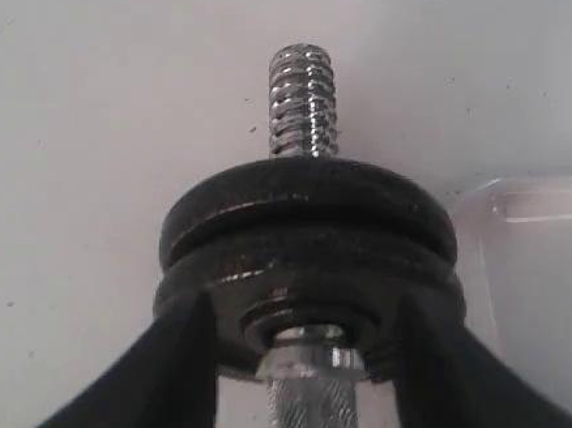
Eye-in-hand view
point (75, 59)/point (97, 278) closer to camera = Point (97, 278)
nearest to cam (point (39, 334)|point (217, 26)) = Point (39, 334)
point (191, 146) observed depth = 285 mm
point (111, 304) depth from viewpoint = 258 mm
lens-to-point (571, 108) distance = 274 mm
